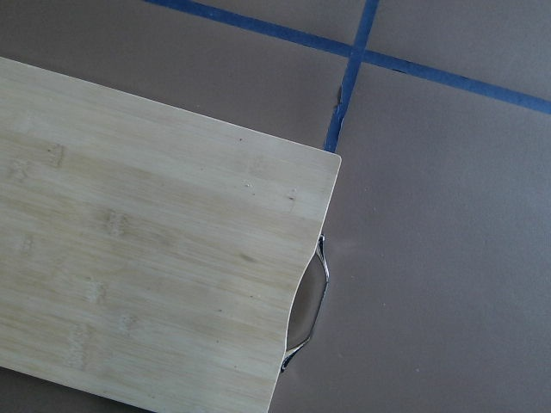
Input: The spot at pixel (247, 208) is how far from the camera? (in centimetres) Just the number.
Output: 32.0
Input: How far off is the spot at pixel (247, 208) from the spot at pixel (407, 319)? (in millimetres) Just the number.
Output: 162
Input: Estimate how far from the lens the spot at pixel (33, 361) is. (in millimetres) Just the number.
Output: 326
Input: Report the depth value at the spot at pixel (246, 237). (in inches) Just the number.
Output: 12.6
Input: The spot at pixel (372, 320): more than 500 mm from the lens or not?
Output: no
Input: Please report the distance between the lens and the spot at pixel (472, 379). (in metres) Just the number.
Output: 0.333
